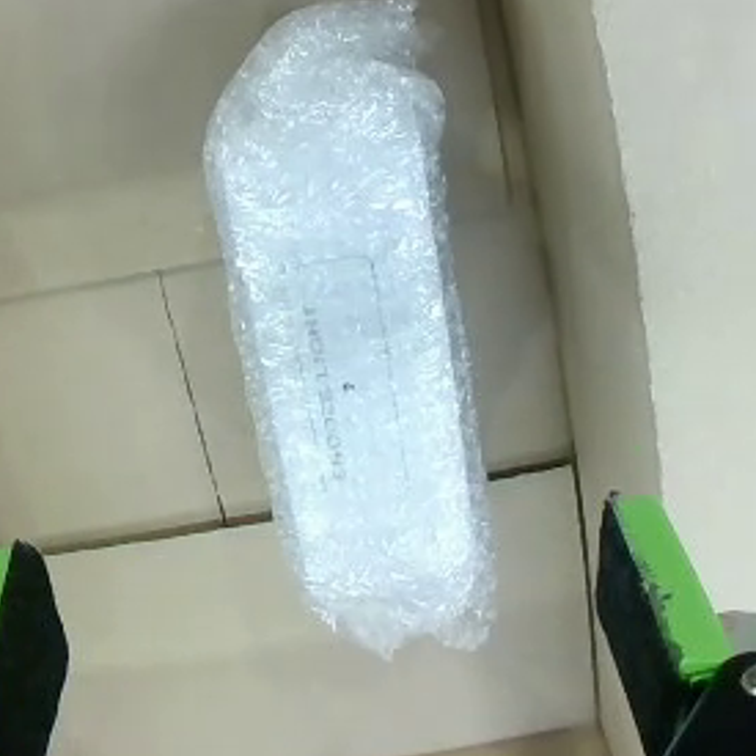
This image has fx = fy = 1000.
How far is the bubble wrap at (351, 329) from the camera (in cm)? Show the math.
Actual size ≈ 5.5 cm
Opposite edges: (236, 342), (460, 318)
Size in pixels = sqrt((460 - 236)^2 + (342 - 318)^2) = 225 px
Depth = focal length * actual size / size in pixels = 1000 * 5.5 / 225 = 24.4 cm
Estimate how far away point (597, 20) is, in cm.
19.2
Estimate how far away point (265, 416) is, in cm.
25.0
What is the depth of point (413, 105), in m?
0.222
